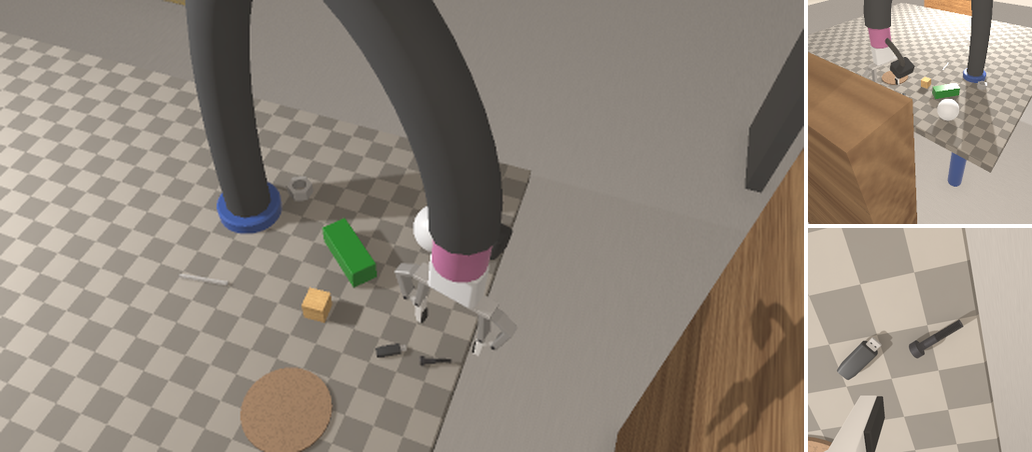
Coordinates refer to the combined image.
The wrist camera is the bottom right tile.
> Let me know the depth of the bolt at column 933, row 339. In inches, please. Just the number.
7
> Estimate the camera's range to the plug at column 859, row 359. In inches, please. Just the number.
7
> Does pixel column 863, row 264 appear closer to the camera than pixel column 988, row 279 in this picture?
yes
> Give me the range from the camera to pixel column 1003, row 316. In inches, please. Just the number.
37
> Camera distance of pixel column 873, row 231 (inches)? Just the number.
6
> For pixel column 886, row 374 and pixel column 850, row 247, whose distance to the camera is larger?
pixel column 886, row 374
> Checking: how far is pixel column 893, row 310 from my camera right now (inches)? Just the number.
7
> distance from pixel column 893, row 310 to pixel column 886, row 374 (inches)? Just the number.
2
